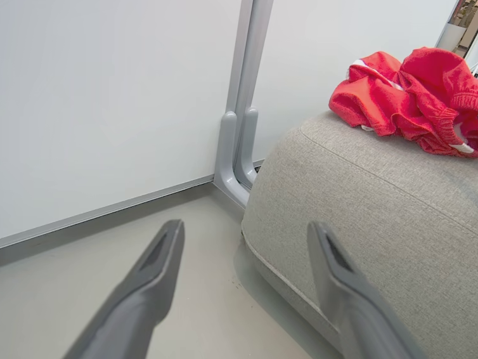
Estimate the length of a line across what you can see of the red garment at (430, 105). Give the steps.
Real size ≈ 11.9 cm
Edges: (418, 143), (449, 52)
Size in pixels = √((449 − 418)² + (143 − 52)²) = 96 px
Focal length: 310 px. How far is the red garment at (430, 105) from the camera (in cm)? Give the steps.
Distance from the camera = focal length × real size / size in pixels = 310 × 11.9 / 96 = 38.4 cm
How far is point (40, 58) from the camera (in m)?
0.390
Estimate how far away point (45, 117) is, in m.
0.434
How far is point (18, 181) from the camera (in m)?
0.456
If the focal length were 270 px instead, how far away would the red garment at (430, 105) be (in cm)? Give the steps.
Distance from the camera = focal length × real size / size in pixels = 270 × 11.9 / 96 = 33.5 cm
